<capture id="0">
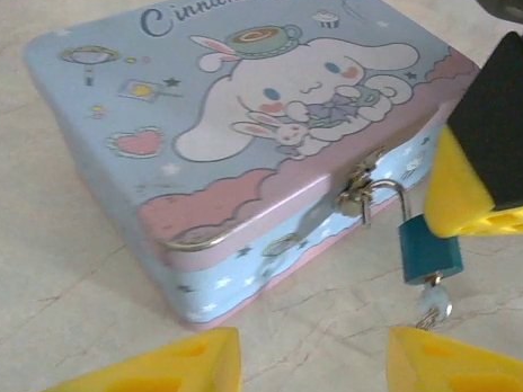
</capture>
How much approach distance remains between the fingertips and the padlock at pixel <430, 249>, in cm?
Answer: Approx. 7.2cm.
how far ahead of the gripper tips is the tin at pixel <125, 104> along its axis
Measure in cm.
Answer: 9.7cm more.
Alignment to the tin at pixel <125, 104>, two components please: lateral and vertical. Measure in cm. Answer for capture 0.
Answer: 7.1cm left and 2.6cm up, roughly.
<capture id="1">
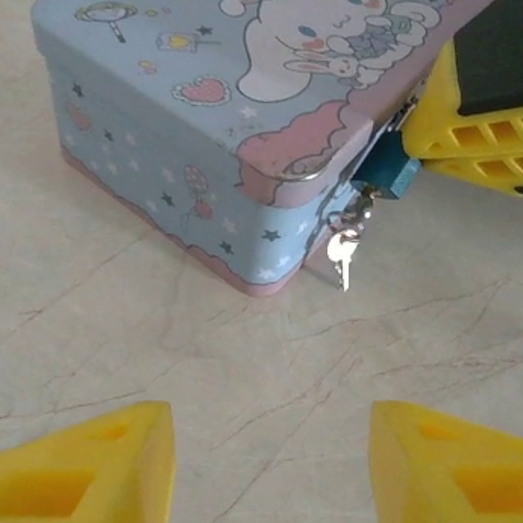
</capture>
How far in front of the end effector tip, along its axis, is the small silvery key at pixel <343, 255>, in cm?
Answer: About 14.5cm.
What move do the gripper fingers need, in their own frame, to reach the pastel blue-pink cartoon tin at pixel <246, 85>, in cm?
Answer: Travel 0.8cm left, 2.0cm up and 13.6cm forward.
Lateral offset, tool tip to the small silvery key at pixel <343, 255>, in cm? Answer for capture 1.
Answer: Best guess: 3.1cm right.
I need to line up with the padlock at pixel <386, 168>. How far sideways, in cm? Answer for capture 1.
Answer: Looks like 4.2cm right.
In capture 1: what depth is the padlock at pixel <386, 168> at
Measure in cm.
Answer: Roughly 21.3cm.
